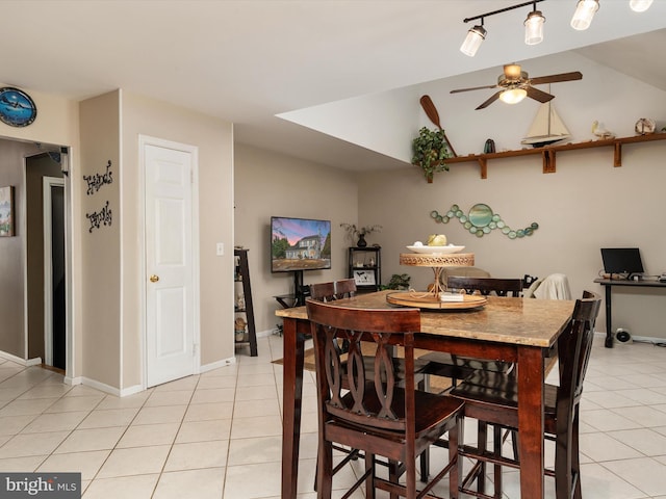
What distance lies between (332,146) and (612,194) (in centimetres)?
345

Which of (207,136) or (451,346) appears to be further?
(207,136)

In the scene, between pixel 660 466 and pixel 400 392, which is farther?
pixel 660 466

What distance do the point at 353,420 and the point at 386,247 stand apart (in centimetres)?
573

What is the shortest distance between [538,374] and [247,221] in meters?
4.42

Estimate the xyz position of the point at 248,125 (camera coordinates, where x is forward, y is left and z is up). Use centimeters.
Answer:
(439, 85, 124)

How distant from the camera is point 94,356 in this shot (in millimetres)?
3604

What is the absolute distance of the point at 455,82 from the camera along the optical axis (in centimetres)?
650

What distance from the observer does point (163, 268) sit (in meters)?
3.68

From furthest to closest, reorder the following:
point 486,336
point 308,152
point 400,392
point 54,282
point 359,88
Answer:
point 308,152 → point 54,282 → point 359,88 → point 400,392 → point 486,336

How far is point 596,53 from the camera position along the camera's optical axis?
502cm

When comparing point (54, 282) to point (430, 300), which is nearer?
point (430, 300)

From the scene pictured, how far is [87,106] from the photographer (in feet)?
11.8

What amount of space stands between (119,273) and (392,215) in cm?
456

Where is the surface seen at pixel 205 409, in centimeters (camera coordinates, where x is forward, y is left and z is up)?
(312, 90, -113)

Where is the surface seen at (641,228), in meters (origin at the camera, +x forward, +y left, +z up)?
(5.18, -3.63, 0.25)

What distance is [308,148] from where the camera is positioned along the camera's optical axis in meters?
5.43

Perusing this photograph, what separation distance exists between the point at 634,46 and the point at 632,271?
2.42 m

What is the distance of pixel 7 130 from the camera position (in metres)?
3.22

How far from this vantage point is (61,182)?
172 inches

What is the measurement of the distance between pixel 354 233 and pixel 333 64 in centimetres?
446

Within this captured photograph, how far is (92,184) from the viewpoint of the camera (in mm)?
3572

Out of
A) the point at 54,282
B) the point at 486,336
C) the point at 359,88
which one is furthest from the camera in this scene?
the point at 54,282
